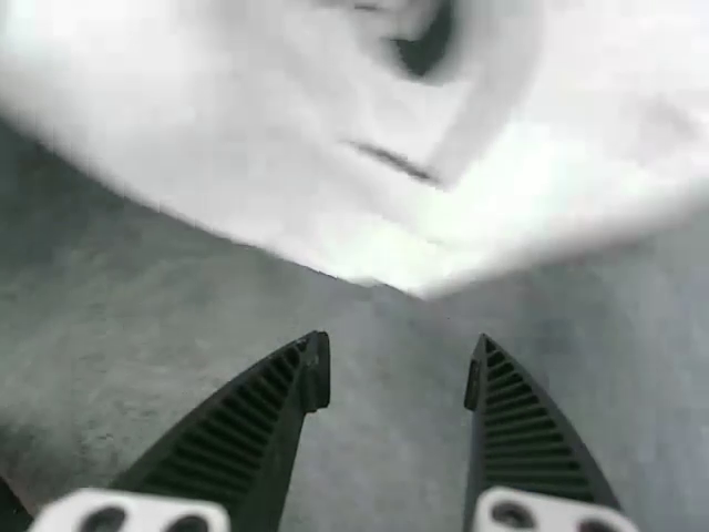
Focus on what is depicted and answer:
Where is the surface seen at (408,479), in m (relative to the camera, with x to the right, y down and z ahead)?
(0.018, 0.091, 0.215)

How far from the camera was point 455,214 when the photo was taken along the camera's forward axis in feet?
0.647

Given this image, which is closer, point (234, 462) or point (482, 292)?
point (234, 462)

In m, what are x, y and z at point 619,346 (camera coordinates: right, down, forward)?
(0.110, 0.035, 0.217)

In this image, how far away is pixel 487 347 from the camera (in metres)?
0.124

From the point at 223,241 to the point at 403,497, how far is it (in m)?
0.133

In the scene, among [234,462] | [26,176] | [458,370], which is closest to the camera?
[234,462]

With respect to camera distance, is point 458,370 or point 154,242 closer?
point 154,242

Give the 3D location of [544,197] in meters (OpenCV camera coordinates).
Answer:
(0.072, -0.028, 0.201)

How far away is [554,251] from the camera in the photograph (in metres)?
0.207

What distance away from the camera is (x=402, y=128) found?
0.622ft

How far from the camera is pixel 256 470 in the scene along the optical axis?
0.087m

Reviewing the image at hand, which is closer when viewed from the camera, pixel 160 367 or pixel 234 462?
pixel 234 462

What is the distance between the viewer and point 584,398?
0.720 feet

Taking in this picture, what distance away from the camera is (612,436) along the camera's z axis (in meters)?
0.224

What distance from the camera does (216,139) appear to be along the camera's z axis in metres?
0.180

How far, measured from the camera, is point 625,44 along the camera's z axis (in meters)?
0.196

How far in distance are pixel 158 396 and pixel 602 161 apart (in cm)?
19.9

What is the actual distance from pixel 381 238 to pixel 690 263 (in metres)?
0.135

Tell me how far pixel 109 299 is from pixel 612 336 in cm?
20.5

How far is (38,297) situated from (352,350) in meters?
0.119

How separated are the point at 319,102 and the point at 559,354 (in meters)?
0.143

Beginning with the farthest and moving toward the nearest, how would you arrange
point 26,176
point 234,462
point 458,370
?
point 458,370 > point 26,176 > point 234,462
